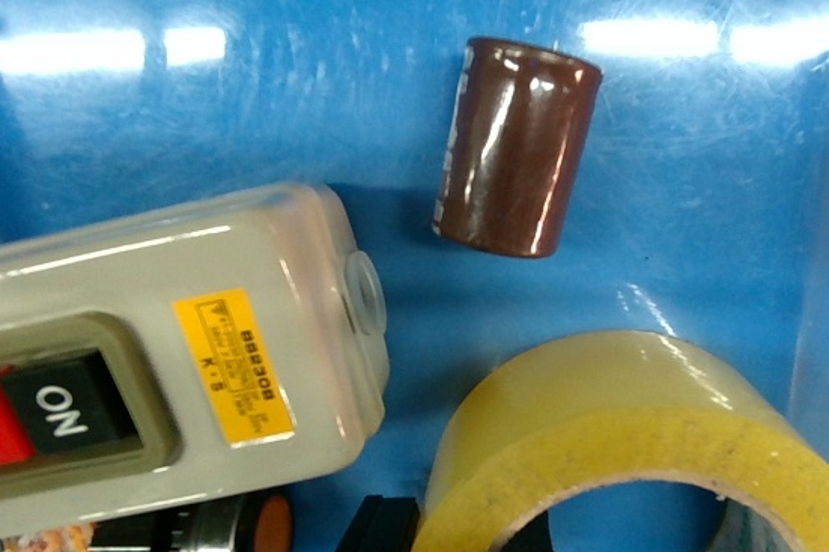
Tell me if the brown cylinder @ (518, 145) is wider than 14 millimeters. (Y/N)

Y

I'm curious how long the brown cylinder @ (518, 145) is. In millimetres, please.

Around 42 millimeters

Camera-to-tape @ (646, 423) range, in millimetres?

Around 115 millimeters

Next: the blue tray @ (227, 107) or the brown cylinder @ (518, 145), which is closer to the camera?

The brown cylinder

